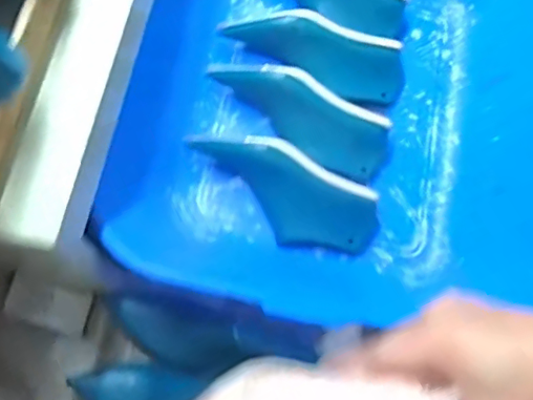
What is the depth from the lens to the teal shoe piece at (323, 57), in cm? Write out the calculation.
Edges: (221, 27), (401, 89)
Actual span across the line of sight ≈ 26.6 cm
Span in the image = √((401 − 221)² + (89 − 27)²) = 190 px
Focal length ≈ 590 px
Depth = focal length × actual span / span in the image = 590 × 26.6 / 190 = 82.6 cm
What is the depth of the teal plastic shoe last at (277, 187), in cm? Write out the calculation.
Edges: (190, 141), (371, 242)
Actual span across the line of sight ≈ 26.1 cm
Span in the image = √((371 − 190)² + (242 − 141)²) = 207 px
Depth = focal length × actual span / span in the image = 590 × 26.1 / 207 = 74.4 cm
